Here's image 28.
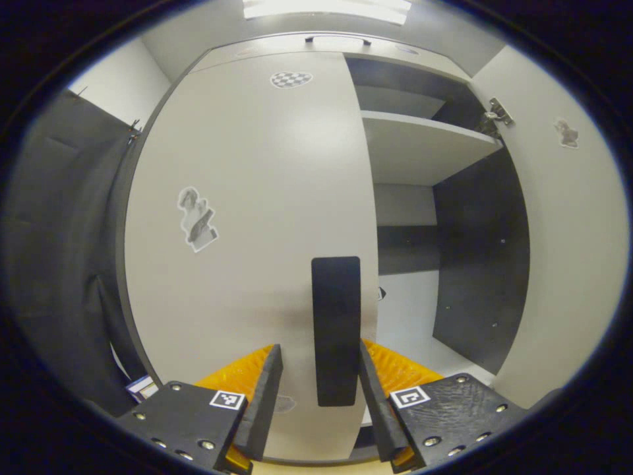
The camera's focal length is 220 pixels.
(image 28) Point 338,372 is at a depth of 12.6 centimetres.
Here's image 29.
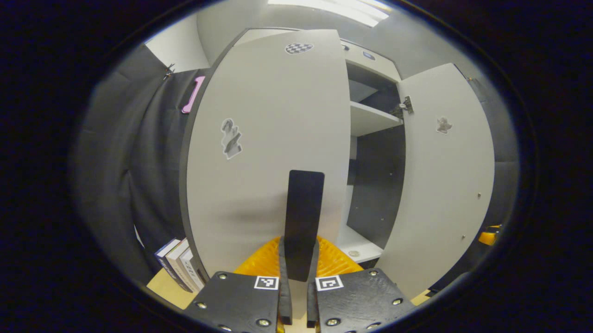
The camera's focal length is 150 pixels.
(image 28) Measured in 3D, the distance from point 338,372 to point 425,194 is 45.7 centimetres.
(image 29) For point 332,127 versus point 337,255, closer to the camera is point 337,255.
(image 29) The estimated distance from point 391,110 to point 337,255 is 28.5 centimetres.
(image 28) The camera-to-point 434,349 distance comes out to 38.5 centimetres.
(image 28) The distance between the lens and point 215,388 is 6.8 centimetres.
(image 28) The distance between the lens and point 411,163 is 31.7 centimetres.
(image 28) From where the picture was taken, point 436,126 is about 19.1 centimetres away.
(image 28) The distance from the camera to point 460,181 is 34.1 centimetres.
